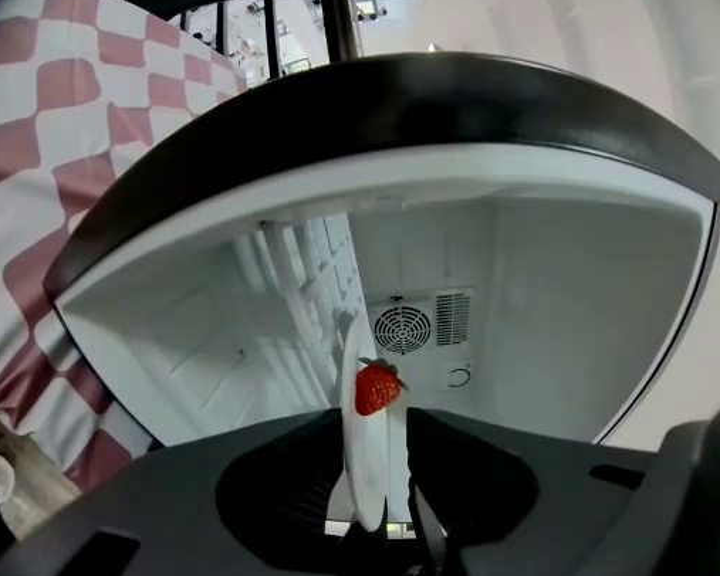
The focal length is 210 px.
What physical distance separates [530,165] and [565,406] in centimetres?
21.2

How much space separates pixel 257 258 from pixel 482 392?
41.0 centimetres

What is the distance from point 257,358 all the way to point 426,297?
29.3cm

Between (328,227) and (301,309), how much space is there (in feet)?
0.271

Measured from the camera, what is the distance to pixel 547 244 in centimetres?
14.7

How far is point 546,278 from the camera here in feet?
0.503

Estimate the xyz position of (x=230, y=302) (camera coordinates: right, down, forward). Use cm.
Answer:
(-19.3, 2.0, 29.8)

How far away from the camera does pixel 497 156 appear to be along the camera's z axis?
0.037m

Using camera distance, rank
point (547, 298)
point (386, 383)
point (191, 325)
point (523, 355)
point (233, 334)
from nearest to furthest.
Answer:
point (386, 383)
point (547, 298)
point (523, 355)
point (191, 325)
point (233, 334)

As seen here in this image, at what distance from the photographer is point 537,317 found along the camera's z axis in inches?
6.66

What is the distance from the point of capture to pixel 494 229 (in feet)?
0.744

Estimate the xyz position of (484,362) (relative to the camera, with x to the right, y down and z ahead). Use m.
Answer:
(0.201, 0.118, 0.298)

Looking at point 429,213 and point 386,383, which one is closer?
point 386,383

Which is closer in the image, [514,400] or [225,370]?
[514,400]

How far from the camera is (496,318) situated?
0.837 feet

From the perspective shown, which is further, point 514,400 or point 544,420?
point 514,400

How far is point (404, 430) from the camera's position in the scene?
0.311m

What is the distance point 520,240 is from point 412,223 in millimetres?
119

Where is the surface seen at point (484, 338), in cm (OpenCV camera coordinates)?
(19.1, 7.5, 29.0)

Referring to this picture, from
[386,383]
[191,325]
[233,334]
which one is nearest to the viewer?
[386,383]

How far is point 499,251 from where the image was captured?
23.1 cm

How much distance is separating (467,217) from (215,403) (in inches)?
15.55

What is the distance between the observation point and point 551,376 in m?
0.146
